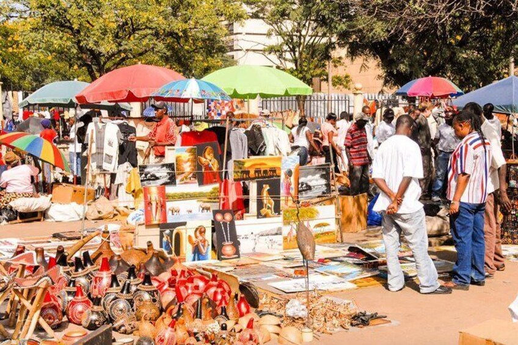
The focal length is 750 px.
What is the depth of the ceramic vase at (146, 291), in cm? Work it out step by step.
Edges: (146, 272), (160, 309)
Physical size ≈ 36.2 cm
Size in pixels = sqrt((160 - 146)^2 + (309 - 272)^2) = 40 px
Distance = focal length * physical size / size in pixels = 750 * 36.2 / 40 = 678.8 cm
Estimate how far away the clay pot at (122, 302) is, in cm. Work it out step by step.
Edges: (128, 279), (112, 321)
Physical size ≈ 40.3 cm
Size in pixels = sqrt((128 - 112)^2 + (321 - 279)^2) = 45 px
Distance = focal length * physical size / size in pixels = 750 * 40.3 / 45 = 671.7 cm
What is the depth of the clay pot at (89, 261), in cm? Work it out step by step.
Edges: (83, 251), (93, 270)
Physical size ≈ 20.9 cm
Size in pixels = sqrt((93 - 83)^2 + (270 - 251)^2) = 21 px
Distance = focal length * physical size / size in pixels = 750 * 20.9 / 21 = 746.4 cm
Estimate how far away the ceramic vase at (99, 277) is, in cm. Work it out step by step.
Edges: (108, 259), (91, 296)
Physical size ≈ 39.1 cm
Size in pixels = sqrt((108 - 91)^2 + (296 - 259)^2) = 41 px
Distance = focal length * physical size / size in pixels = 750 * 39.1 / 41 = 715.2 cm
